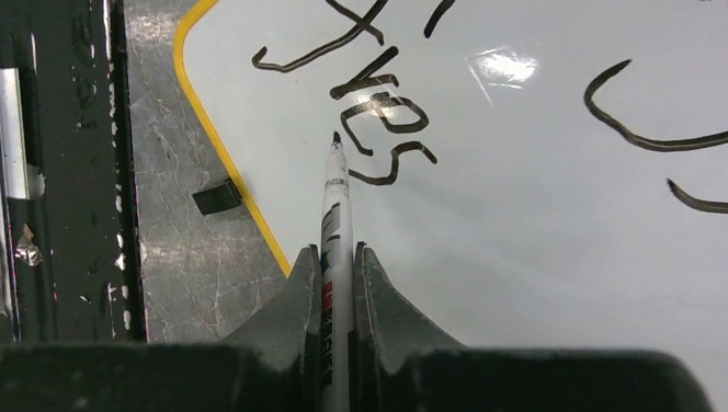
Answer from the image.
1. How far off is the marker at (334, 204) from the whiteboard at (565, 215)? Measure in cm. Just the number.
8.3
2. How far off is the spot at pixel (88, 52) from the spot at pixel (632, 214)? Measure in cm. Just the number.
26.7
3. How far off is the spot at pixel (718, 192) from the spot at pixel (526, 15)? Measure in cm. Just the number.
7.9
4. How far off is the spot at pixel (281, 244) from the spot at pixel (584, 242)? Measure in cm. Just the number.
14.5
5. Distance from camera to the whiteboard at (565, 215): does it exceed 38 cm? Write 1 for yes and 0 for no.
0
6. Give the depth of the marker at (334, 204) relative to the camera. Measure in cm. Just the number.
15.2
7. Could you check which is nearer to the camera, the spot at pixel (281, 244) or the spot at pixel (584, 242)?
spot at pixel (584, 242)
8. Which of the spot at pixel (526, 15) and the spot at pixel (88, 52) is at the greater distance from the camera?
spot at pixel (88, 52)
